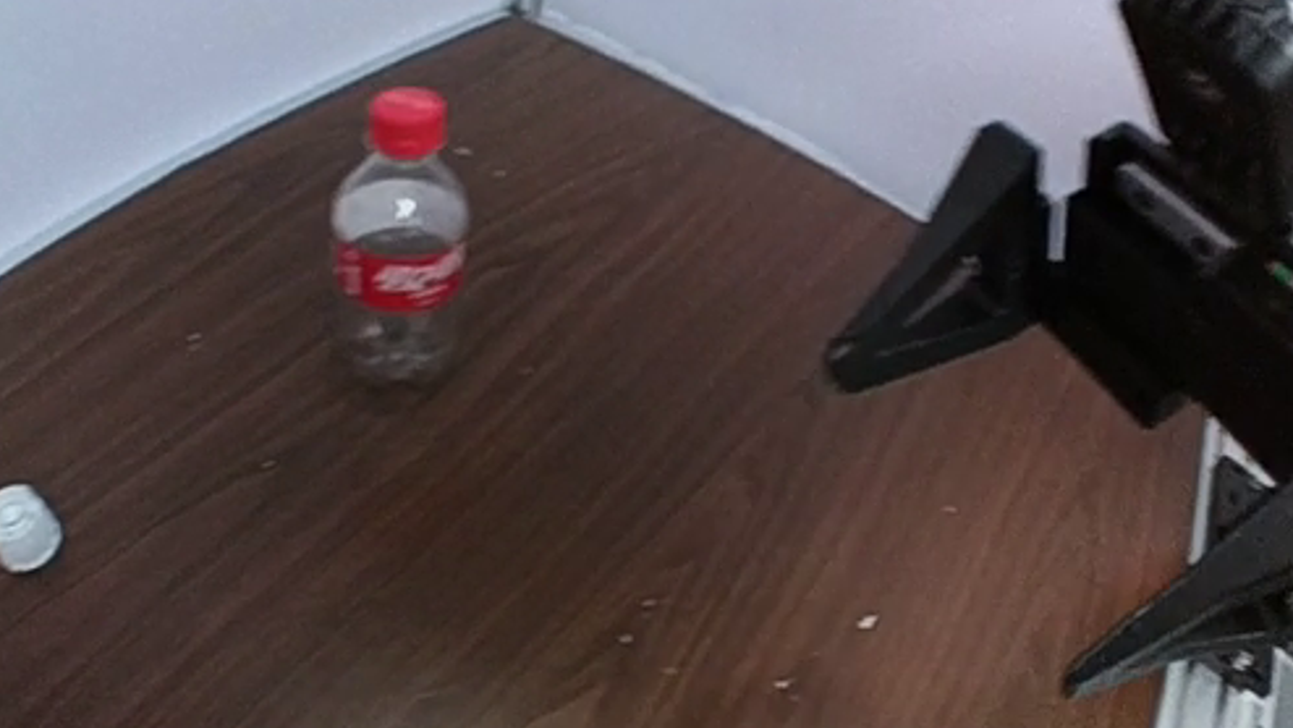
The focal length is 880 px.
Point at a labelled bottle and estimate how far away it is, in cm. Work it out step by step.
Location: (401, 210)
Endpoints: (333, 235), (464, 235)
Apparent span = 464 - 333 = 131 px
Actual span ≈ 6.0 cm
Distance from the camera = focal length * actual span / apparent span = 880 * 6.0 / 131 = 40.3 cm
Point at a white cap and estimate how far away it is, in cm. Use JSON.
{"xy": [19, 525], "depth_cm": 34.1}
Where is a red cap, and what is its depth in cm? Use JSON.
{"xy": [409, 119], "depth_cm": 34.0}
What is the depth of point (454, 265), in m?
0.400
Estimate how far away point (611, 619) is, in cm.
39.5
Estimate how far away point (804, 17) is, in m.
0.657
